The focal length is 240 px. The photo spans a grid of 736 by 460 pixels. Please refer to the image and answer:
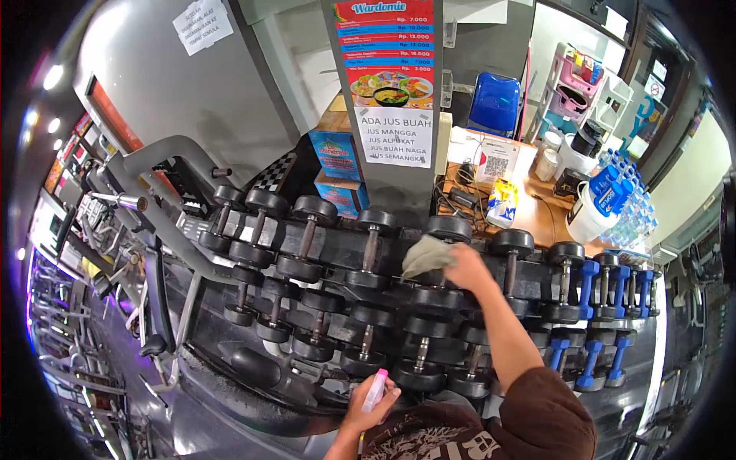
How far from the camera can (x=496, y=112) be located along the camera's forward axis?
1.524m

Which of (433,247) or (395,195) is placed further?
(395,195)

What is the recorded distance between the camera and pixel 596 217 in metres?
0.596

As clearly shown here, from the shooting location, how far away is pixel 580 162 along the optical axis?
2.363 feet

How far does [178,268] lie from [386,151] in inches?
103.53

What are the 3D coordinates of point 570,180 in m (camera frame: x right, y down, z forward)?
(0.829, -0.223, 0.757)

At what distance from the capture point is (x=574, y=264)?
0.606 m

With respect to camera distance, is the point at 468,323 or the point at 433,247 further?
the point at 468,323

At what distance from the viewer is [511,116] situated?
1536 mm

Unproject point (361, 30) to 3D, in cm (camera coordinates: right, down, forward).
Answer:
(-3.7, -43.2, 36.8)

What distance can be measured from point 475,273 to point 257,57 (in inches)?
40.44

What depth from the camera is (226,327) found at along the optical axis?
1.535 meters

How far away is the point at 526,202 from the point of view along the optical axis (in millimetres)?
848

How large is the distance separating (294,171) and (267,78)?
1.181 metres

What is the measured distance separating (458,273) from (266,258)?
635 millimetres

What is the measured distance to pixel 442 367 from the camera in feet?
2.814

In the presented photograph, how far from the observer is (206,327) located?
152.8 centimetres

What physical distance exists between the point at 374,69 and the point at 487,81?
5.021 ft

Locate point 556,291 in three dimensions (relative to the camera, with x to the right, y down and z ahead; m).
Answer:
(0.578, 0.192, 0.593)

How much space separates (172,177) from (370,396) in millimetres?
2151
